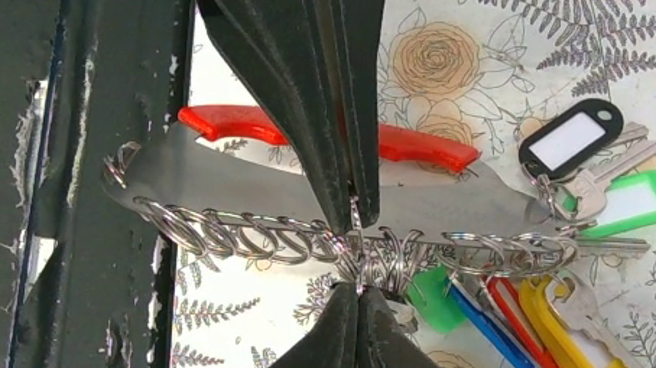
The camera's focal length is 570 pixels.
> If the picture were reflected across its vertical centre line, is the red plastic grip near (249, 123) then to the right or left of the black tag near (590, 124)?
right
> Would cropping away the right half of this picture keep the black tag near (590, 124) in view?
no
> Is it wrong to say the red plastic grip near (249, 123) isn't to the left of the green oblong plastic tag near (650, 196)?
yes
